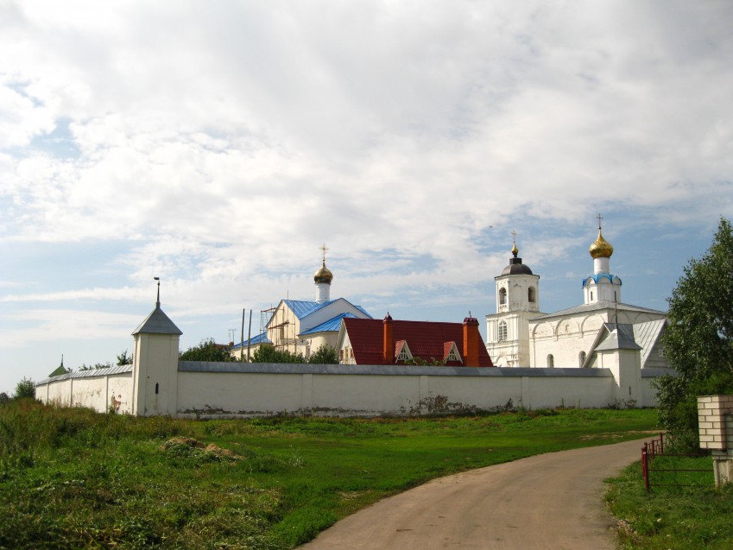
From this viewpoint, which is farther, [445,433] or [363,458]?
[445,433]

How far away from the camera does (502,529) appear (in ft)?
33.5

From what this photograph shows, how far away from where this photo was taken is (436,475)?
1538 centimetres

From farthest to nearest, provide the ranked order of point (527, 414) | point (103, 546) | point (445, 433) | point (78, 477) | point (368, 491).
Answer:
1. point (527, 414)
2. point (445, 433)
3. point (368, 491)
4. point (78, 477)
5. point (103, 546)

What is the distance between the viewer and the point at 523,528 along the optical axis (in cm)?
1027

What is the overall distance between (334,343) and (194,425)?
27135 mm

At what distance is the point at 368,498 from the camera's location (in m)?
12.6

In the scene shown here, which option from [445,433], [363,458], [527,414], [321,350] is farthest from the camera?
[321,350]

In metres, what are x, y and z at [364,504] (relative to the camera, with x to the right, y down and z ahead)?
(-0.03, 3.99, 12.11)

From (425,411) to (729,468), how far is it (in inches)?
803

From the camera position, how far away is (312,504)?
462 inches

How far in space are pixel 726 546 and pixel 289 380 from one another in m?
22.6

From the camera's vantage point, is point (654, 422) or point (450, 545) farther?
point (654, 422)

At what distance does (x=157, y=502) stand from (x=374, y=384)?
70.6 feet

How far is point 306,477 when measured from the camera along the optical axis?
13933 mm

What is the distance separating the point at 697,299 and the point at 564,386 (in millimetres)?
13627

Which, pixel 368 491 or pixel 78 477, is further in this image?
pixel 368 491

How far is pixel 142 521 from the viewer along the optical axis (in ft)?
29.6

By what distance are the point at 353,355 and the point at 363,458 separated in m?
25.6

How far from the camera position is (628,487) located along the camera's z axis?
13.0 m

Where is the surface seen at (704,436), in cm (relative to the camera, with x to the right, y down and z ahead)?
(600, 287, 1240)

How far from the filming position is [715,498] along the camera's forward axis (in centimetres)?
1109

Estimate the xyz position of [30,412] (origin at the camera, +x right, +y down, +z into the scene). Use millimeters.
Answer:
(-10541, 4313, 21896)
